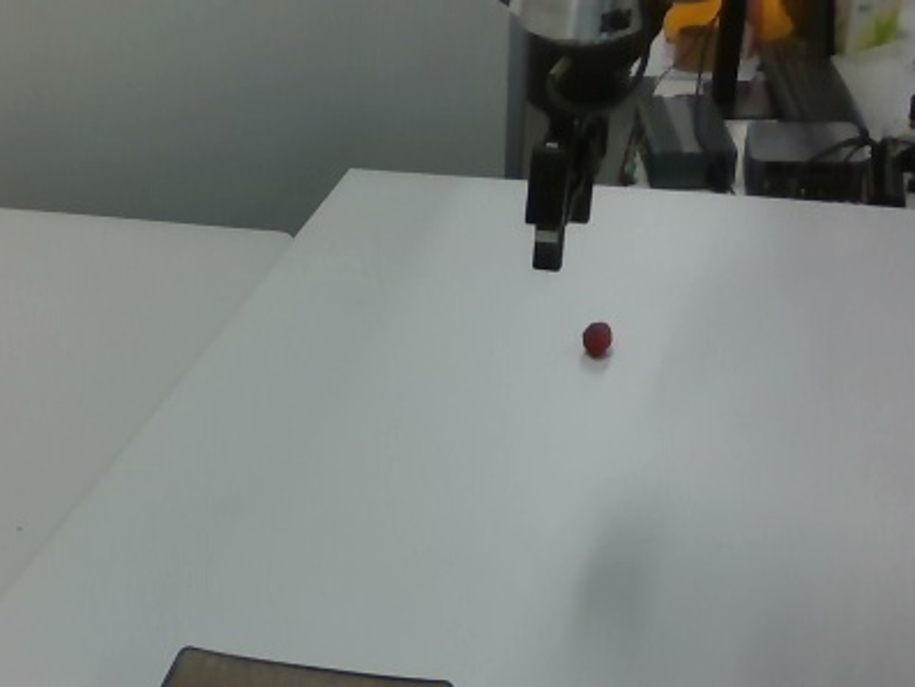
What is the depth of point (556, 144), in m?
1.02
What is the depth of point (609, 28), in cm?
98.1
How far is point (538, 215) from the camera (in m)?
1.04
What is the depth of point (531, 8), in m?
0.99
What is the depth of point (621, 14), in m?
0.98
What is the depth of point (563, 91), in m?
1.01
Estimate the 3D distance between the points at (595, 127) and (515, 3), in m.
0.11
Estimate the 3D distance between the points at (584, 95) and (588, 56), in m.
0.03
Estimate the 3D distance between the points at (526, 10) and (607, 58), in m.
0.07
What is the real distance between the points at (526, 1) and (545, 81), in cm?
5.7
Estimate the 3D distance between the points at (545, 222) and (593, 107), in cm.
8.7
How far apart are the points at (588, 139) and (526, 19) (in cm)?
10.1
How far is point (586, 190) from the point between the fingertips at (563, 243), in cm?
5.2
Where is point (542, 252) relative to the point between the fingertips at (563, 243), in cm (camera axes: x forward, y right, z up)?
-4.9, -2.6, -1.8
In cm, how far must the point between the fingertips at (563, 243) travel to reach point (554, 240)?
6.2
